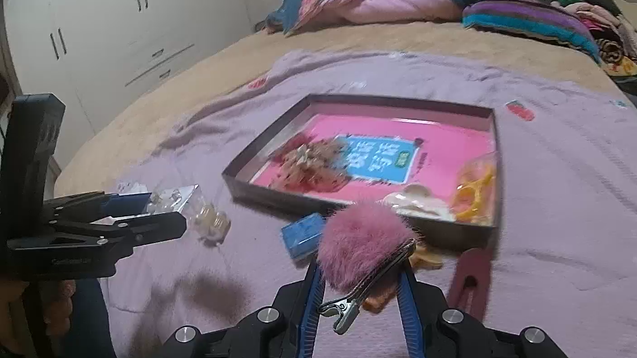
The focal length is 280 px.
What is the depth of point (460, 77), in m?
0.525
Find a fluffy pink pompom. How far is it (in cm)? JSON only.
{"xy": [361, 235], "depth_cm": 10.5}
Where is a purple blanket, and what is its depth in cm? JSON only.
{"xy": [582, 269], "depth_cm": 19.1}
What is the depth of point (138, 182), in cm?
38.7
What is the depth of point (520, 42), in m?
0.806
